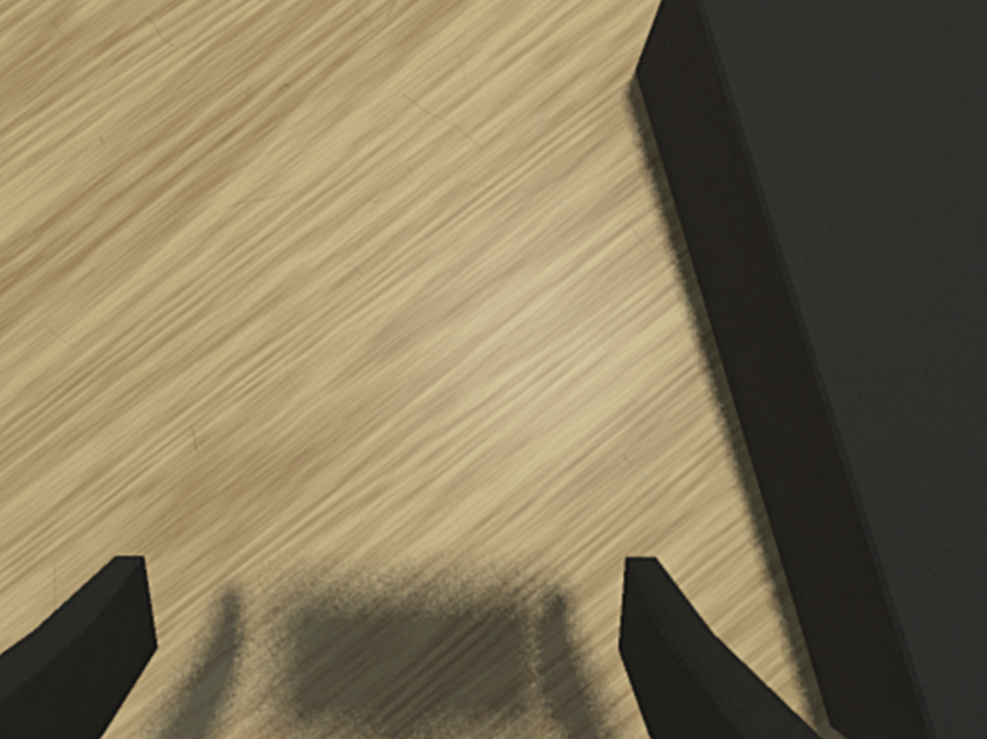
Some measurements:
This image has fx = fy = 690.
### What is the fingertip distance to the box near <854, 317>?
0.095 m

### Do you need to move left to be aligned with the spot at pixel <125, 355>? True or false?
true

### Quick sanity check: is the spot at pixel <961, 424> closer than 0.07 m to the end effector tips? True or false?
false

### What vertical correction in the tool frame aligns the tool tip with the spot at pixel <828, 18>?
0.089 m up

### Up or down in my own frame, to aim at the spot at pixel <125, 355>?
up

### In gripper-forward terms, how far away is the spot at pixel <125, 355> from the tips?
0.080 m

